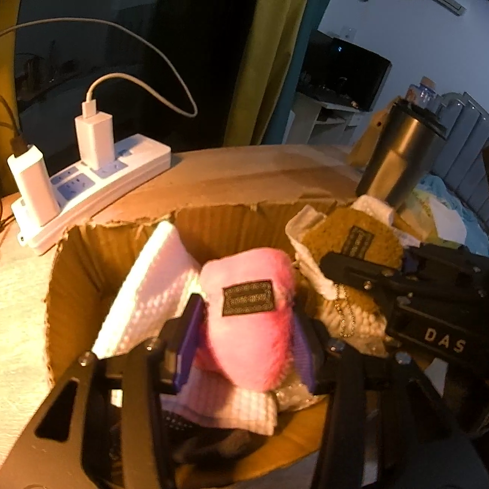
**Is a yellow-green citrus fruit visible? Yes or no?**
no

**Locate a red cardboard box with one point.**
This photo doesn't show any red cardboard box.

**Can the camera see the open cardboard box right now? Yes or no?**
yes

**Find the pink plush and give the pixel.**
column 247, row 331

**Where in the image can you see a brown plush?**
column 356, row 241

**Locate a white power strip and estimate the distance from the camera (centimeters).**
column 93, row 184, 18.2 centimeters

